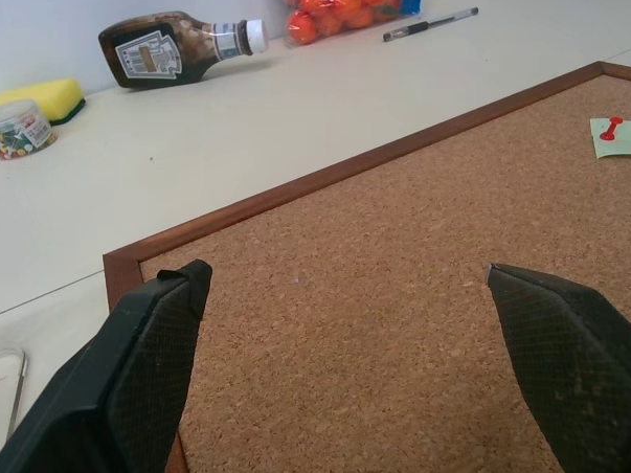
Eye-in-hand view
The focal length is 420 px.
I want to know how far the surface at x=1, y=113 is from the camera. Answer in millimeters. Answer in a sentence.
In camera coordinates, the surface at x=1, y=113 has a depth of 406 millimeters.
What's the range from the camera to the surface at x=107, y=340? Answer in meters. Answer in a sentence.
The camera is separated from the surface at x=107, y=340 by 0.066 meters.
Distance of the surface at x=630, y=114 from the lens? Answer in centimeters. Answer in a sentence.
Seen from the camera, the surface at x=630, y=114 lies at a depth of 25.9 centimeters.
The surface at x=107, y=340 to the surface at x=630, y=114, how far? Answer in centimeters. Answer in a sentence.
The straight-line distance between the surface at x=107, y=340 and the surface at x=630, y=114 is 31.6 centimeters.
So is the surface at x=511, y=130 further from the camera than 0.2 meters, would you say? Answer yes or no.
yes
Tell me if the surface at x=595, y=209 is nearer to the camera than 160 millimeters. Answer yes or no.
no
